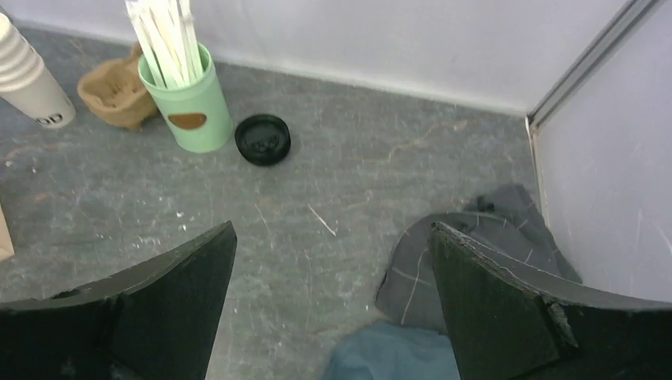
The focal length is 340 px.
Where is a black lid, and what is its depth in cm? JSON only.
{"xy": [262, 131], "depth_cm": 60.4}
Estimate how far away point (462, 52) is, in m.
0.636
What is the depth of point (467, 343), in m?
0.106
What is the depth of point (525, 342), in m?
0.074
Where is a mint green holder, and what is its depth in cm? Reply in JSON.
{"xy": [192, 104], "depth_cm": 51.2}
